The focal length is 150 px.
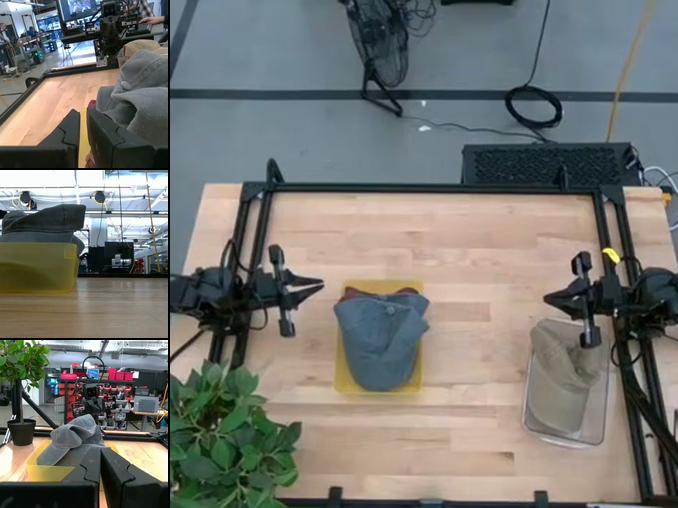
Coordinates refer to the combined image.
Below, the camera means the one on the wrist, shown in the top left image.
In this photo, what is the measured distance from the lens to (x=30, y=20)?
4.784m

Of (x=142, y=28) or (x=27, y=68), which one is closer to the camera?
(x=142, y=28)

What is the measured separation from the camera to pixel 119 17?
0.526 meters

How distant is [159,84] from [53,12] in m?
5.371

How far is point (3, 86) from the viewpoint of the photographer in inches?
137.87

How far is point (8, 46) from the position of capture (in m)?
3.964

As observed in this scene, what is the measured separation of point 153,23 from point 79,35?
671mm

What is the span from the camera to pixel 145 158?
40 mm

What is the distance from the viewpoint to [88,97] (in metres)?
0.525

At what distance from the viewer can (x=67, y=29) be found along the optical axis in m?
1.272

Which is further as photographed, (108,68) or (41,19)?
(41,19)

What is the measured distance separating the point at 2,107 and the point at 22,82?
1.116 metres

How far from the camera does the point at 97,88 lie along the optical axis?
57.7 centimetres

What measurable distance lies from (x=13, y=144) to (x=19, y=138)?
25 millimetres

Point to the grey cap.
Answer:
(164, 103)

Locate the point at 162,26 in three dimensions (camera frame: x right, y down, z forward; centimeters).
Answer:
(59.4, -43.8, 122.5)

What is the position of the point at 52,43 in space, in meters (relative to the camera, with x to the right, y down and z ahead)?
(-1.089, -1.402, 5.115)

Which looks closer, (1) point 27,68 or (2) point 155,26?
(2) point 155,26
